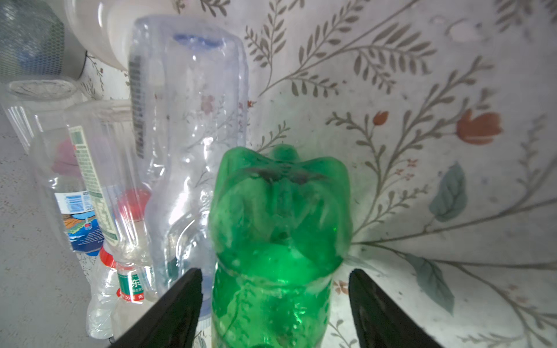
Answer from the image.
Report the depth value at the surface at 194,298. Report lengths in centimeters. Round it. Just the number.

9

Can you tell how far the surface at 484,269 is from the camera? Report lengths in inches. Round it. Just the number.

3

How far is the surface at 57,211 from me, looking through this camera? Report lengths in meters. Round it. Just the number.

0.18

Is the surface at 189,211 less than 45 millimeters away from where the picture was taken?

No

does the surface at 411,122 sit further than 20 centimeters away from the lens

No

